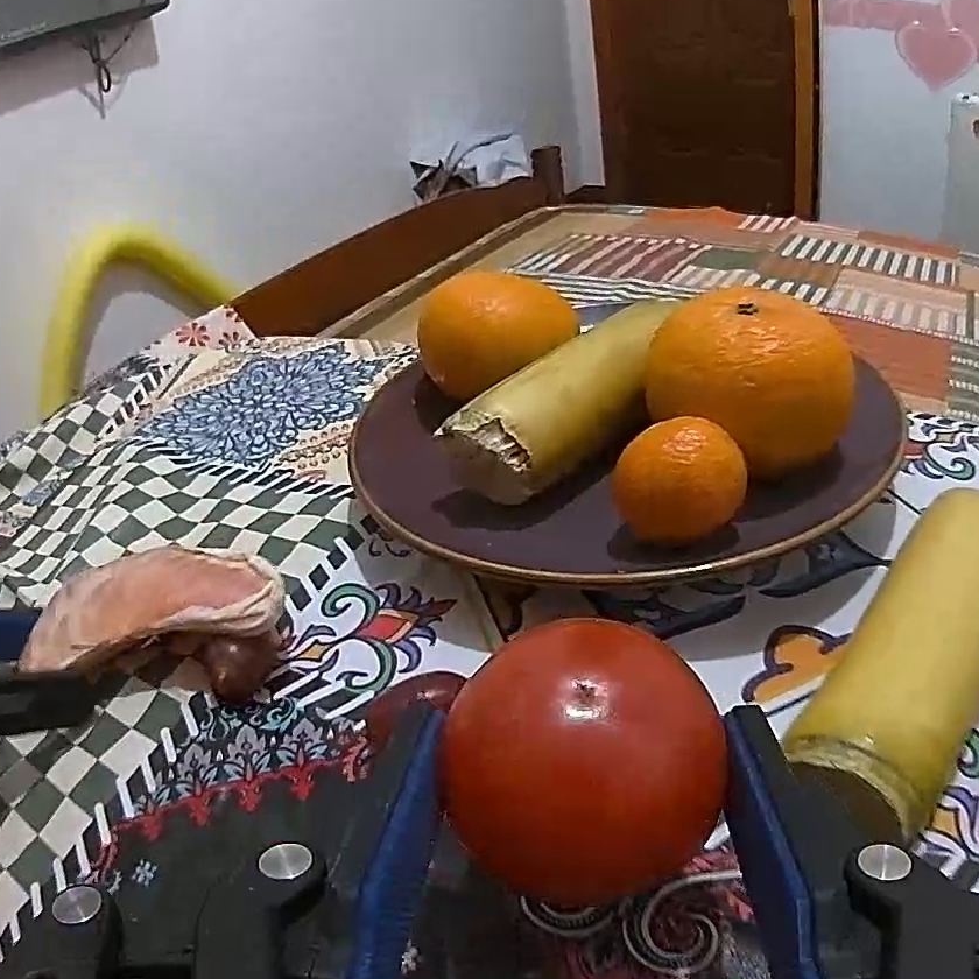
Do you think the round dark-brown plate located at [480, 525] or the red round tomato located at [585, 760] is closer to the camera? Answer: The red round tomato.
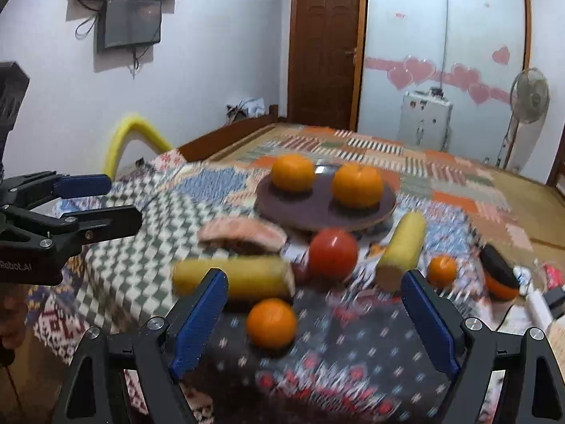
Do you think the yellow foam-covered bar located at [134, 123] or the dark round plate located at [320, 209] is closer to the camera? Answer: The dark round plate.
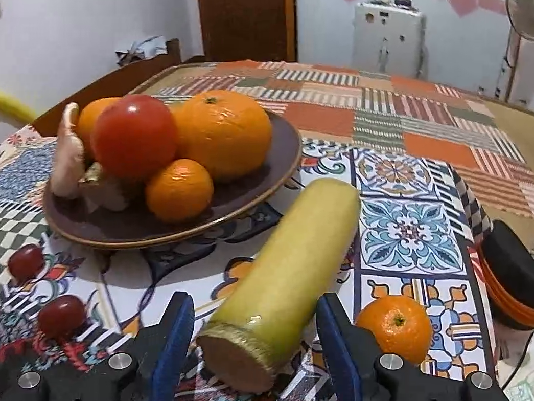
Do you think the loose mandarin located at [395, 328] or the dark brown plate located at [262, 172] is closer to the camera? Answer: The loose mandarin.
